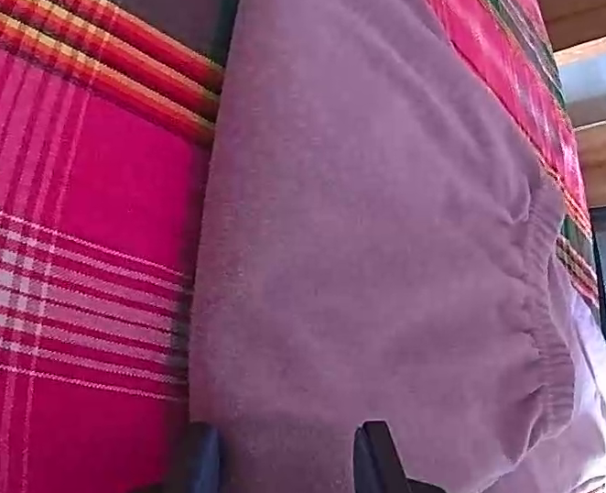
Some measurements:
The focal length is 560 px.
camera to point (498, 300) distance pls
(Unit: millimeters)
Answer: From the viewpoint of this photo, point (498, 300) is 226 mm away.
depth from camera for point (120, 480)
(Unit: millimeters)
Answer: Point (120, 480) is at a depth of 117 mm.
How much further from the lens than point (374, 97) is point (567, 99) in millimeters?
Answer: Behind point (374, 97), at a greater camera distance, sits point (567, 99), by 1302 mm.
